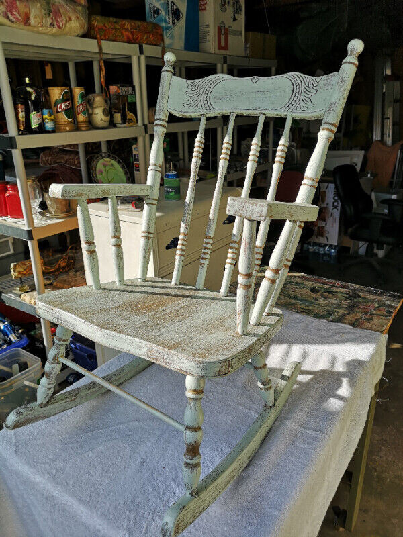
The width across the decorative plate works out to 0.20 m.
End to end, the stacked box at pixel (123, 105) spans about 0.20 m.
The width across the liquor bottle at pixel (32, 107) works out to 0.06 m.
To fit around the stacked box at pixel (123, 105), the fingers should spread 0.12 m.
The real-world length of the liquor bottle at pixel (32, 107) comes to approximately 0.24 m.
